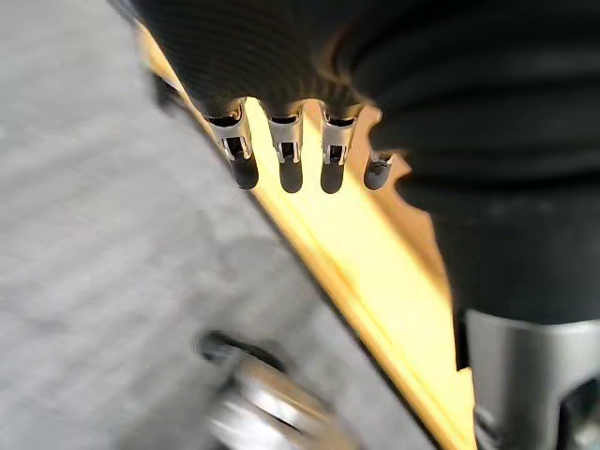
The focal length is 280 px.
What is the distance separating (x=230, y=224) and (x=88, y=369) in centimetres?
35.4

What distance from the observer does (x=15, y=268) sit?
488 millimetres

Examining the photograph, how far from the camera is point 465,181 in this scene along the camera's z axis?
55mm

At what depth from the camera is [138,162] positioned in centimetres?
59.2

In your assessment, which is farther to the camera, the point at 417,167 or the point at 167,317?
the point at 167,317

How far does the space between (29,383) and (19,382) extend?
0.61 inches

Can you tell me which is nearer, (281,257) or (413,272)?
(413,272)

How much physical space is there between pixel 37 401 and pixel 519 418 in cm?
66.3

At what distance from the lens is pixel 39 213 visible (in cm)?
51.8

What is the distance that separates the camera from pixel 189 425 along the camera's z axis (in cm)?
50.4

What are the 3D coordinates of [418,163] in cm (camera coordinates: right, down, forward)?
(2.4, -1.5, 6.2)

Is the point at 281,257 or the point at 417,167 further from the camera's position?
the point at 281,257

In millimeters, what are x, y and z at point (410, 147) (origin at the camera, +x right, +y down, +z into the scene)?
(22, -18, 60)

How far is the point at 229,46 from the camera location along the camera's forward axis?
0.068 m

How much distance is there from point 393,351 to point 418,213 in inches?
8.77

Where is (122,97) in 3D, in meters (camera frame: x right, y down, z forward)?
(-0.409, -0.299, 0.620)

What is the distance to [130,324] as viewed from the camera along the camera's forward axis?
0.517 meters

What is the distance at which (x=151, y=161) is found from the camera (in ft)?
1.971

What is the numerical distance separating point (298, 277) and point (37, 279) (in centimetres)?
47.6

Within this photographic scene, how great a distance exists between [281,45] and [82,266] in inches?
24.37

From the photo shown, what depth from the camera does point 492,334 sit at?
6.3 centimetres
